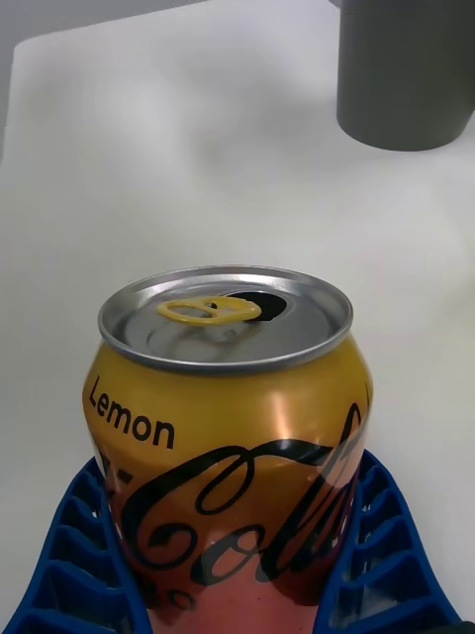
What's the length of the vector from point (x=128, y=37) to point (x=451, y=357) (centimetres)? 81.7 cm
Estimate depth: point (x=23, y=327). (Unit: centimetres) 34.1 cm
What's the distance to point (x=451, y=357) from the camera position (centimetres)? 29.4 cm
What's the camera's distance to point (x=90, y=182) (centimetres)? 46.4 cm
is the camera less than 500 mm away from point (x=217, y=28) no
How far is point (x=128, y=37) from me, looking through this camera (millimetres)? 742 mm
